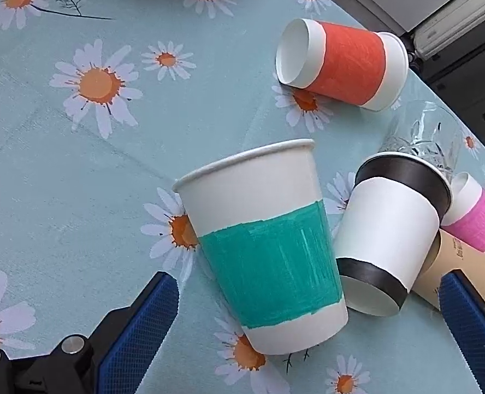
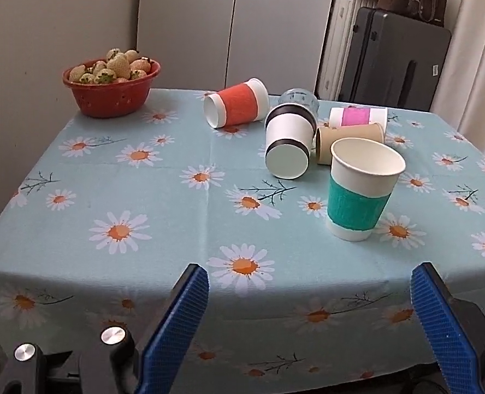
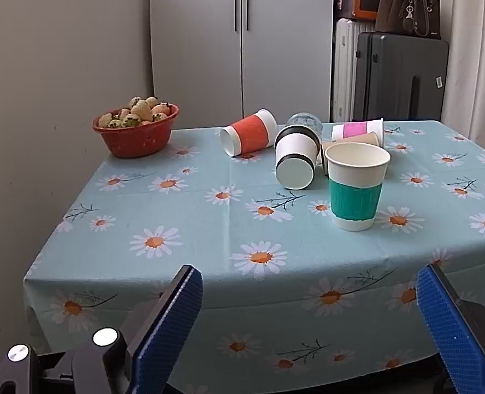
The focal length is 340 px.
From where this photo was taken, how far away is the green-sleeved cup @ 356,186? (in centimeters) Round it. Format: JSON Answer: {"answer_cm": 35}
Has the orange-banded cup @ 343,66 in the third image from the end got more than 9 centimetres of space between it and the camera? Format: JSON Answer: {"answer": true}
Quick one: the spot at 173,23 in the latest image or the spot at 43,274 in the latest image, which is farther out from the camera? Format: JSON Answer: {"answer": "spot at 173,23 in the latest image"}
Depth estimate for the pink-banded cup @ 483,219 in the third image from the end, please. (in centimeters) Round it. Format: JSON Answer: {"answer_cm": 25}
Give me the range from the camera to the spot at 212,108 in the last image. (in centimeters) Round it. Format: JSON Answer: {"answer_cm": 189}
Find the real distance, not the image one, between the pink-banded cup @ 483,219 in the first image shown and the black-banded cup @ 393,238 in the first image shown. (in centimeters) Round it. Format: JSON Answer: {"answer_cm": 15}
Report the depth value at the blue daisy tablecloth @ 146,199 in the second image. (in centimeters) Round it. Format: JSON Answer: {"answer_cm": 38}
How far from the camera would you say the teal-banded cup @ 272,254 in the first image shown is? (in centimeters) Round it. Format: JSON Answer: {"answer_cm": 14}
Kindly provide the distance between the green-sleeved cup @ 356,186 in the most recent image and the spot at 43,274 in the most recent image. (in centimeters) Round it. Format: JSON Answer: {"answer_cm": 38}
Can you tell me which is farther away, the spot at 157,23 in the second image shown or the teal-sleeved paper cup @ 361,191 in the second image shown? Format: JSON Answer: {"answer": "spot at 157,23 in the second image shown"}
